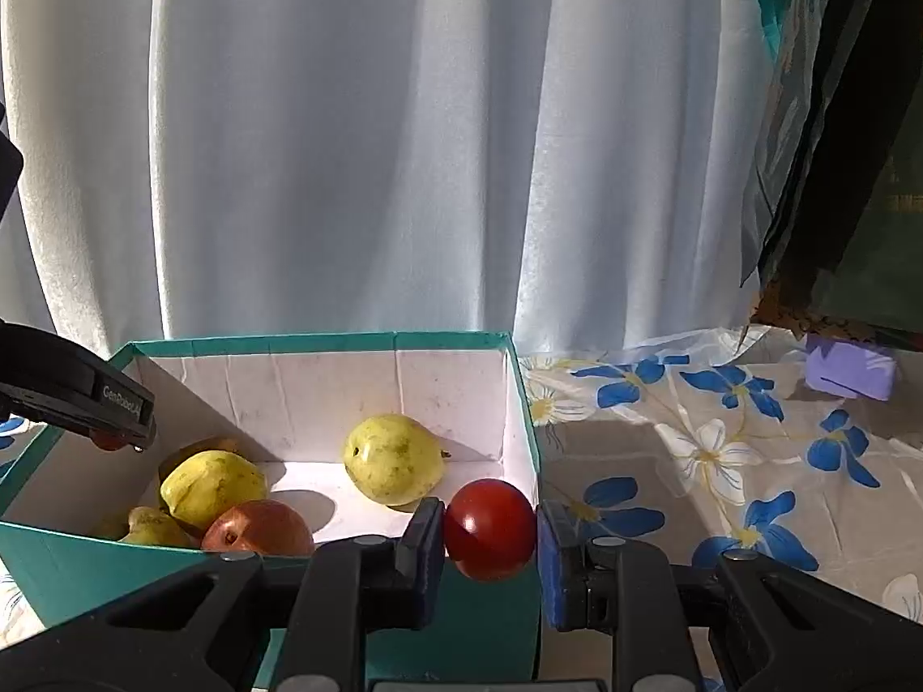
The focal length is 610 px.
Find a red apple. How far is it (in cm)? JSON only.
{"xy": [268, 527], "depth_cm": 30.9}
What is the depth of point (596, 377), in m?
0.57
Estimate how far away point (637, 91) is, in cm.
48.0
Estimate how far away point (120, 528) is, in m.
0.30
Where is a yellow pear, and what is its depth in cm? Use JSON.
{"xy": [390, 451], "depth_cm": 38.6}
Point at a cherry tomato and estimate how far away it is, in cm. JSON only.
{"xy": [489, 520], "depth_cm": 13.2}
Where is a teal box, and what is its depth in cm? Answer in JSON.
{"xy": [286, 396], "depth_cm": 42.3}
